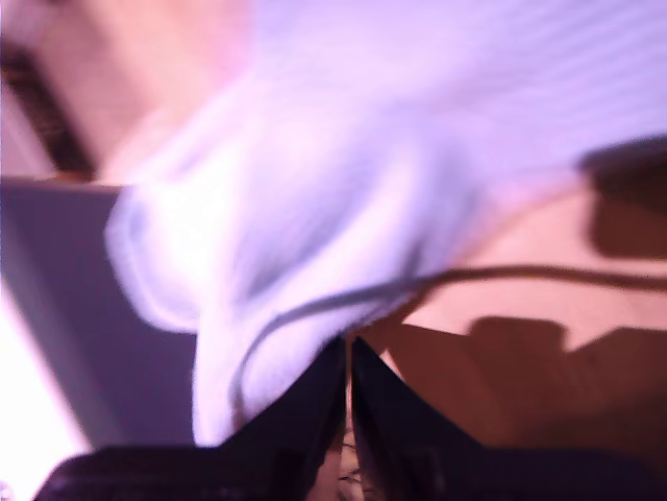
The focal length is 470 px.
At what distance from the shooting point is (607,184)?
0.397ft

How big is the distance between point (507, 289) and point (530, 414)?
1.48 inches

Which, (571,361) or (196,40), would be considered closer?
(571,361)

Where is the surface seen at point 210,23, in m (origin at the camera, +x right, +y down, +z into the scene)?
(-0.045, -0.079, 0.163)

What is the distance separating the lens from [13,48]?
1.25 m

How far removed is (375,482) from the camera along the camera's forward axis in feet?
0.30

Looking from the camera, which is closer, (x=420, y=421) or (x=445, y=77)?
(x=420, y=421)

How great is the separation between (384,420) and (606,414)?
0.08 m

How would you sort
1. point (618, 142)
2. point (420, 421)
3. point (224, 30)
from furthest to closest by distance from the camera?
point (224, 30) → point (618, 142) → point (420, 421)

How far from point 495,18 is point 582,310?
80mm

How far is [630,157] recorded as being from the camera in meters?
0.12

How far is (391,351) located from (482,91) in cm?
8.3

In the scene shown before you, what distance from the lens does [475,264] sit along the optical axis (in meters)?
0.14

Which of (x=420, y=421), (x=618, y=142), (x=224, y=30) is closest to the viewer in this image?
(x=420, y=421)

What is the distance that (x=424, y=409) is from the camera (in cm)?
9.1

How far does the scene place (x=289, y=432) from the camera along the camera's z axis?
3.24 inches

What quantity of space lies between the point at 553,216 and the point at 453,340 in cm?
4.7

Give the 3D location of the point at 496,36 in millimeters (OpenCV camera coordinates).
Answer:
(40, -56, 123)

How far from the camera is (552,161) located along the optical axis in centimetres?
12.5

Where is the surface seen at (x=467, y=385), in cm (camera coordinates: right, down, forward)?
(3.9, 4.1, 14.5)

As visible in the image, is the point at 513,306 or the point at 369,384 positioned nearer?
the point at 369,384

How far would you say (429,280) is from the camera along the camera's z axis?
144mm
